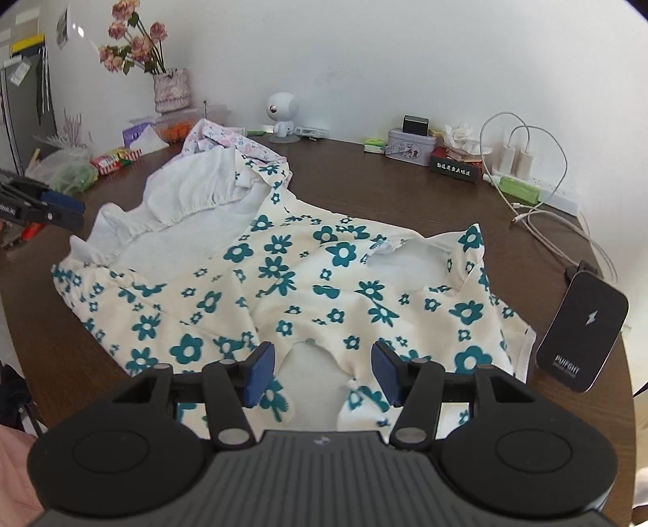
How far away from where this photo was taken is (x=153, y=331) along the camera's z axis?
24.7 centimetres

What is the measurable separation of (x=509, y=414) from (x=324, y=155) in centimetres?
65.1

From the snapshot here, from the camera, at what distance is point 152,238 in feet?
1.196

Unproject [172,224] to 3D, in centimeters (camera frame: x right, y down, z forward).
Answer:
(-21.8, -7.6, 39.2)

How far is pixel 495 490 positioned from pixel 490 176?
63.3 cm

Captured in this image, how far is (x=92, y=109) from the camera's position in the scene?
1317 mm

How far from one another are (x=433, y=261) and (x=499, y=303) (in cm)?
8.9

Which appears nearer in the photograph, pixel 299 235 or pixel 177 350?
pixel 177 350

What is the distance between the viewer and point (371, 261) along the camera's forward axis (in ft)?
1.072

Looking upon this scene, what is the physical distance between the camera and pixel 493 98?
505 millimetres

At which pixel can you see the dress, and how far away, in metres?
[283,284], 0.281 metres

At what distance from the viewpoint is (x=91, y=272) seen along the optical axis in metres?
0.277

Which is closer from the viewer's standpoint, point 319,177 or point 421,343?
point 421,343

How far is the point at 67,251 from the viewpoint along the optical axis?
359mm

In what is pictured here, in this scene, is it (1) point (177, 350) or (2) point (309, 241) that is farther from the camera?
(2) point (309, 241)

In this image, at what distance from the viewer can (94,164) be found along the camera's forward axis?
616 millimetres

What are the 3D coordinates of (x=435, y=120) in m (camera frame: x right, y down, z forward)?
(0.258, -0.363, 0.602)

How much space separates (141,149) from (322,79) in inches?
22.37
